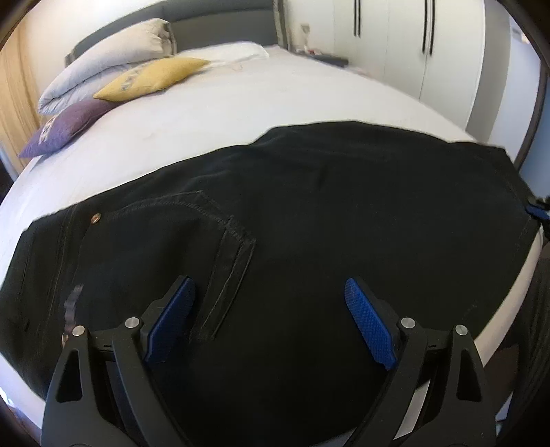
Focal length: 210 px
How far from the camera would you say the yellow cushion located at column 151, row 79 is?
57.7 centimeters
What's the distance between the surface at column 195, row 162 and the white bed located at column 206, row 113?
22.1 centimeters
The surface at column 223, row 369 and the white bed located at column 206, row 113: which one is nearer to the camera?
the surface at column 223, row 369
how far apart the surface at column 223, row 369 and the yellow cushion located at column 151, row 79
90.6 centimeters
